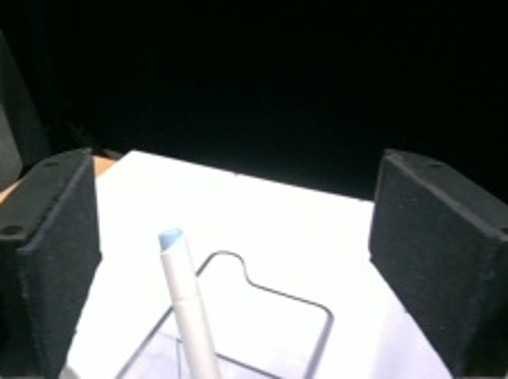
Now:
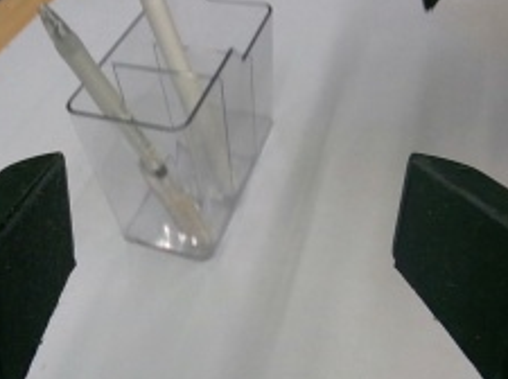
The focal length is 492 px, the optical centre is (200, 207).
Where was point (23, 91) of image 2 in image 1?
hidden
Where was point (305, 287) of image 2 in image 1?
out of view
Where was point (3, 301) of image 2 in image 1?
on the gripper
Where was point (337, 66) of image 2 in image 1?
[383, 348]
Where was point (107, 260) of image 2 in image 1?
out of view
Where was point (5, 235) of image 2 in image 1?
on the gripper
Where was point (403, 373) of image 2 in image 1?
out of view
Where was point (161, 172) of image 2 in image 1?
out of view
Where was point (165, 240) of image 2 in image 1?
out of view
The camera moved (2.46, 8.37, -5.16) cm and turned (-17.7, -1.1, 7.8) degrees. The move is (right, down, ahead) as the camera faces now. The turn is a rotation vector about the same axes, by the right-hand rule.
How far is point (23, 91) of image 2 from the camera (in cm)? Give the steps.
Same point in image 1: hidden, so can't triangulate
Depth by eye ~ 41.8 cm
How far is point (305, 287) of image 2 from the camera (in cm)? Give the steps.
Same point in image 1: out of view, so can't triangulate
Depth by eye ~ 26.5 cm
